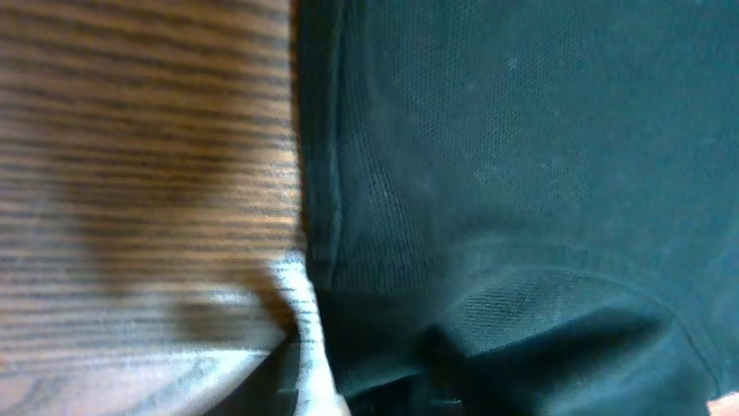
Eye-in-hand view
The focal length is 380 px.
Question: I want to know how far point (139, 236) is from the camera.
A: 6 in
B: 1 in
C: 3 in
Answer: C

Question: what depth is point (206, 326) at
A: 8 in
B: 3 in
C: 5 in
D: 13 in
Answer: B

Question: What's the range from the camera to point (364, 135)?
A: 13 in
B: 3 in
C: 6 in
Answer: B

